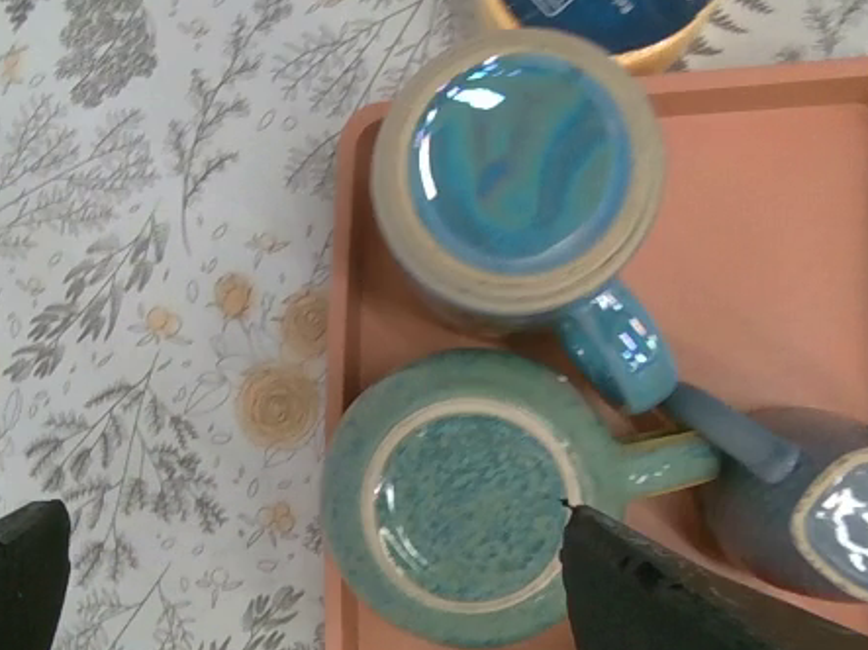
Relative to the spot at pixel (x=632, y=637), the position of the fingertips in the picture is higher.
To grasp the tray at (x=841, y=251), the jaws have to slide right.
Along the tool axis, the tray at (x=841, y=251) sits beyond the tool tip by 181 millimetres.
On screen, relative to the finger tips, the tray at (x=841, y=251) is higher.
